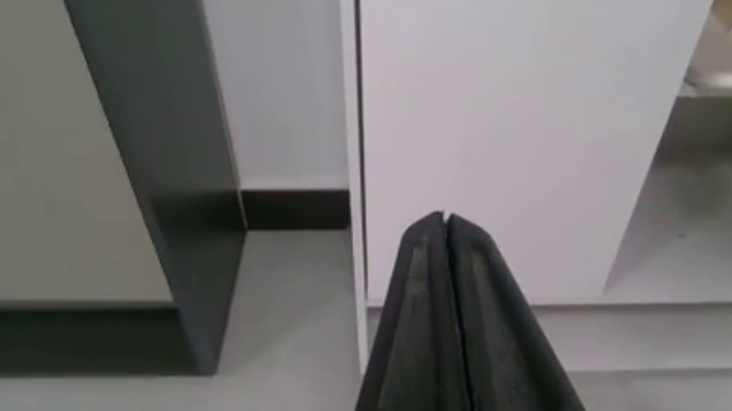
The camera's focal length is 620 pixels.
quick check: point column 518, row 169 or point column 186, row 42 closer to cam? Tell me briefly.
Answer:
Point column 518, row 169 is nearer the lens.
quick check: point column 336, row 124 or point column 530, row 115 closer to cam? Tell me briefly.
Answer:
Point column 530, row 115 is nearer the lens.
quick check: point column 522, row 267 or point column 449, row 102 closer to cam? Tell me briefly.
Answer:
Point column 449, row 102 is nearer the lens.
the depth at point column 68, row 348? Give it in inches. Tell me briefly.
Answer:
Looks like 27.5 inches.
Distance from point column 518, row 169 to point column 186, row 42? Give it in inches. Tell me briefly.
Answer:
Roughly 13.7 inches in a straight line.
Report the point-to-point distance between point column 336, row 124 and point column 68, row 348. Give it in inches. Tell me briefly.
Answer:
My estimate is 15.9 inches.
